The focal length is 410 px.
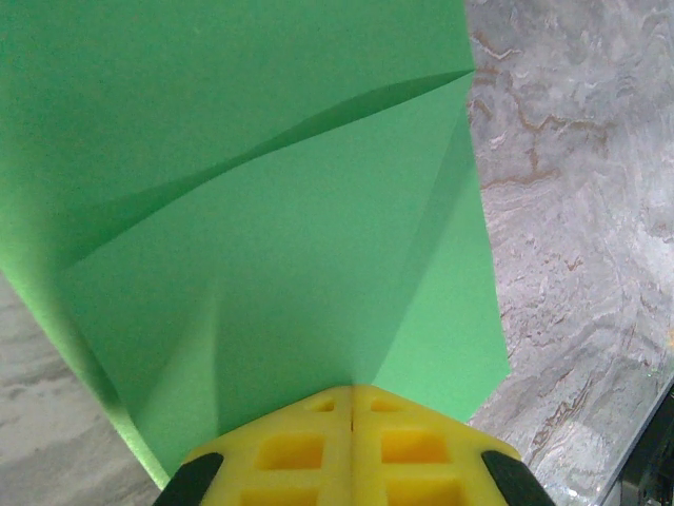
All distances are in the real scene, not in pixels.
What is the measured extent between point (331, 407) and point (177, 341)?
0.033m

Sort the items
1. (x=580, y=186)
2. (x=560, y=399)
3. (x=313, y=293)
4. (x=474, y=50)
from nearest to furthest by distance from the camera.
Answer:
(x=313, y=293)
(x=474, y=50)
(x=580, y=186)
(x=560, y=399)

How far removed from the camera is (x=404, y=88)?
8.7 centimetres

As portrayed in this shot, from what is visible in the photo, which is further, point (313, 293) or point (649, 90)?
point (649, 90)

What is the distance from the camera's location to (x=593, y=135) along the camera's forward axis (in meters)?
0.150

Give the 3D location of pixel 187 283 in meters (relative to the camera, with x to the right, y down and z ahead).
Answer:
(-0.025, 0.005, 0.066)

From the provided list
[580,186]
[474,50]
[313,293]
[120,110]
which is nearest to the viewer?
[120,110]

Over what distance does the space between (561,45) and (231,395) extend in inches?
5.39

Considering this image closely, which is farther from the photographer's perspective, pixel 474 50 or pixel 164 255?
pixel 474 50

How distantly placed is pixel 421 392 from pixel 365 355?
0.025m

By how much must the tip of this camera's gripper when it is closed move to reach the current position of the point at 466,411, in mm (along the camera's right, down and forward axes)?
(36, 12, 31)

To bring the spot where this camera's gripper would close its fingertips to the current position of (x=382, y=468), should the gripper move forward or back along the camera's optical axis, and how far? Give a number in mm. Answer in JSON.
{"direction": "back", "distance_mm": 33}

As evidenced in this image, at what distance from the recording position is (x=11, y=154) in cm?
5.1

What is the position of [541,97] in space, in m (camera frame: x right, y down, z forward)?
(0.061, -0.048, 0.125)

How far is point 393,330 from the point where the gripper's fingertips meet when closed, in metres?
0.021

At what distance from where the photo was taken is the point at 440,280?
10.6cm

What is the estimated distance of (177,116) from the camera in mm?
61

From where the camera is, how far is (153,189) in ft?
0.200

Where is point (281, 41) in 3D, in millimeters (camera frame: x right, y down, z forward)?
(-10, -36, 69)

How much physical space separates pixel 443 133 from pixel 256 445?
7.7cm

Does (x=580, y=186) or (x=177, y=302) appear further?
(x=580, y=186)

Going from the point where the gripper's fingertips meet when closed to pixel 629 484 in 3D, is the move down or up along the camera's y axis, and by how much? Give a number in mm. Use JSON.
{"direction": "down", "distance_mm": 104}

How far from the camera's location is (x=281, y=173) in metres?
0.073

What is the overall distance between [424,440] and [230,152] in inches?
2.31

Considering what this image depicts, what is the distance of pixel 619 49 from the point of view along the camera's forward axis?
152 mm

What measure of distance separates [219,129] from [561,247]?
0.427ft

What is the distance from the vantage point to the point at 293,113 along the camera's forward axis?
0.239ft
